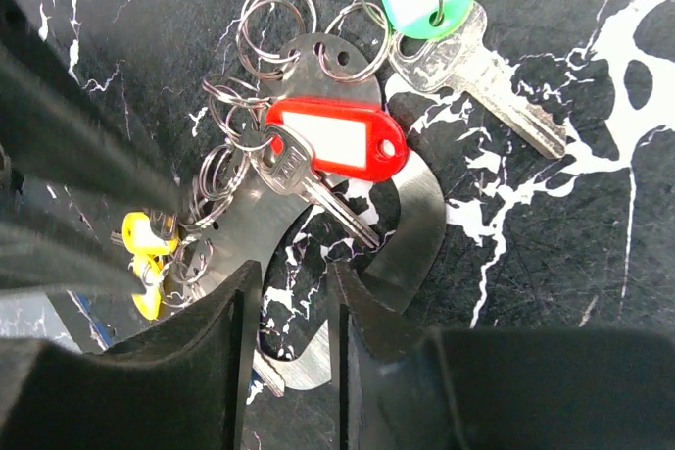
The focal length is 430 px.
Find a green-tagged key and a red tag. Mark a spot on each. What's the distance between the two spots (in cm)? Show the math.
Green-tagged key: at (412, 4), depth ≈ 10.6 cm
Red tag: at (355, 136), depth ≈ 12.5 cm
Gap across the image ≈ 3.2 cm
Depth gap = 12.5 - 10.6 = 1.9 cm
Total distance = √(gap across the image² + depth gap²) = √(3.2² + 1.9²) = 3.7 cm
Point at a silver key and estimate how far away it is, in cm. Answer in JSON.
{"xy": [453, 62], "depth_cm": 10.9}
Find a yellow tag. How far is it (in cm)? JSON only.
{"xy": [144, 244], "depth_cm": 21.7}
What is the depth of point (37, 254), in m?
0.126
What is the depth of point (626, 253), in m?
0.099
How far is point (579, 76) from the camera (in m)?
0.095
